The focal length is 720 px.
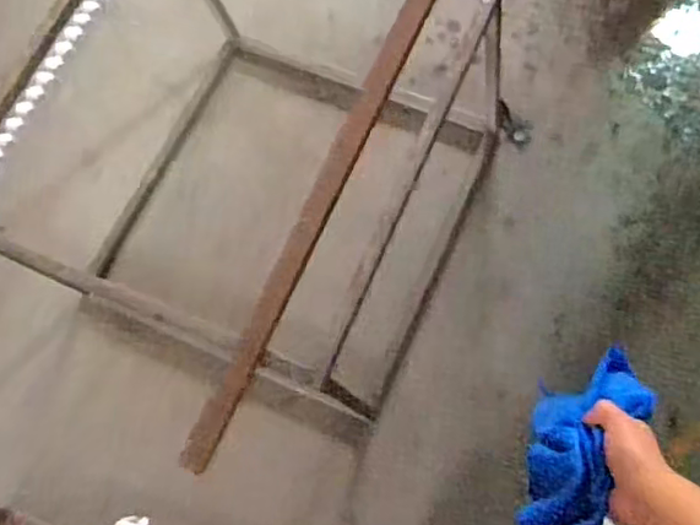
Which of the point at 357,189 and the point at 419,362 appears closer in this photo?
the point at 357,189

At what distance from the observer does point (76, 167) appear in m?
1.597

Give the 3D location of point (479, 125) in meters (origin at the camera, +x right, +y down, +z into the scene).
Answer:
(0.286, -0.297, 1.520)

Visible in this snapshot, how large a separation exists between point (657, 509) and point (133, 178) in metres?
1.314

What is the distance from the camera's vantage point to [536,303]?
4.651 ft

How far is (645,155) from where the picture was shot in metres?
1.390

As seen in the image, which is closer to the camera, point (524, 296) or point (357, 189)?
point (357, 189)

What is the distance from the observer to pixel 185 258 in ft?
5.075

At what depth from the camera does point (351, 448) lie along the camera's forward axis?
1.414 meters

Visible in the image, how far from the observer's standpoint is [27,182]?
159.1 cm

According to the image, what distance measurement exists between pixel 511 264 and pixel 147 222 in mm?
762

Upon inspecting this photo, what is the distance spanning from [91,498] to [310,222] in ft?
2.724

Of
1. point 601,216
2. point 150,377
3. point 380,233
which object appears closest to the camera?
point 380,233

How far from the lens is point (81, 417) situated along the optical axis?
1.543 metres

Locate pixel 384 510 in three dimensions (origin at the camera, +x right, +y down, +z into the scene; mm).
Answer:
(70, 444, 1330)

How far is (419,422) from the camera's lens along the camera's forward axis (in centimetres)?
139.0

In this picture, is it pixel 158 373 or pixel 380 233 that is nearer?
pixel 380 233

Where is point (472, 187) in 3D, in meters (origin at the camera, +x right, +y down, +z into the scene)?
(0.260, -0.159, 1.474)

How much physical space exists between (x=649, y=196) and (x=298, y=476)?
0.876 m

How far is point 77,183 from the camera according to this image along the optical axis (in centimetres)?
159.0

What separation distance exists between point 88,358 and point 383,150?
0.846 meters

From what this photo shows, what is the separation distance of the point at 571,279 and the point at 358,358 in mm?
450

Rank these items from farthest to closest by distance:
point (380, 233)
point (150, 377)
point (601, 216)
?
point (150, 377)
point (601, 216)
point (380, 233)
